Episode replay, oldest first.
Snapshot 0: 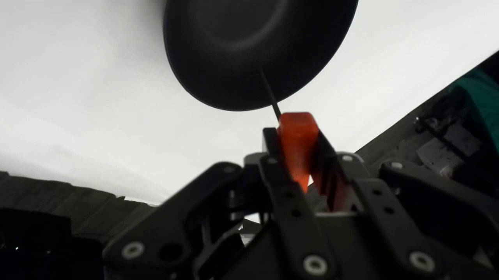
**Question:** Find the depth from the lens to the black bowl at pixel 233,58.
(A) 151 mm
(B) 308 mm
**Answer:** B

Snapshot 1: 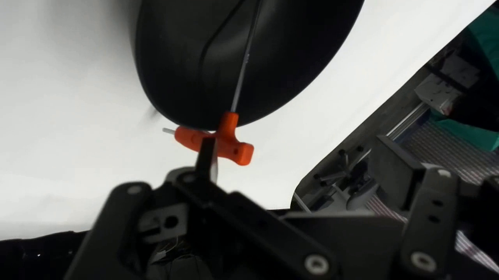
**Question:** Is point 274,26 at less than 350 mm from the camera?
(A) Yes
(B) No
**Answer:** A

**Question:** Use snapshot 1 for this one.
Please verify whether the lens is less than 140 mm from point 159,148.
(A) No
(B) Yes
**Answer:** A

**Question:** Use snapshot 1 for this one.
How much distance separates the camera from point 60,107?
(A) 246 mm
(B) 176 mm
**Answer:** A

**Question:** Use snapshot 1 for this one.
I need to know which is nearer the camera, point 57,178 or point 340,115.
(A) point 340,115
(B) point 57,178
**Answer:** B

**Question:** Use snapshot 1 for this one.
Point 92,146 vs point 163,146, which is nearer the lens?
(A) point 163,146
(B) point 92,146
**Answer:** B

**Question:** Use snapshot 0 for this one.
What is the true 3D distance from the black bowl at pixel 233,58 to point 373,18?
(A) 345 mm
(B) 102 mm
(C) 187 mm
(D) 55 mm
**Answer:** C

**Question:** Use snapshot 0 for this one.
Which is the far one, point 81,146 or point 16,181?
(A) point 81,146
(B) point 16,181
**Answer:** B

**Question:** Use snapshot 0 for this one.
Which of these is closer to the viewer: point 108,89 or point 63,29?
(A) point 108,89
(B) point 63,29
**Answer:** B

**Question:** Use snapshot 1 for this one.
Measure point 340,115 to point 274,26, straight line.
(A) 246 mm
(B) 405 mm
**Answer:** A

